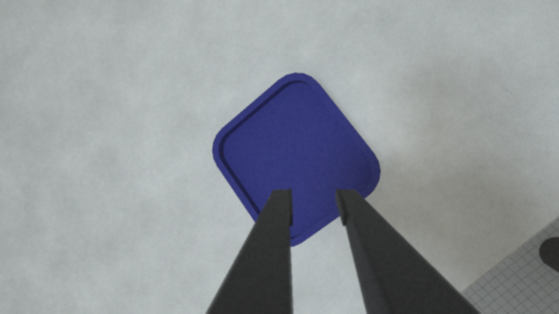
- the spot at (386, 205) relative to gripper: 75 mm to the right, then 90 mm down, then 148 mm forward
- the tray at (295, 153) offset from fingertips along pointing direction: 182 mm
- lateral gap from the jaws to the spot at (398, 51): 84 mm to the right
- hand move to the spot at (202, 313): 87 mm to the left, then 210 mm down, then 149 mm forward
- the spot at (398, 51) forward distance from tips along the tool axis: 195 mm
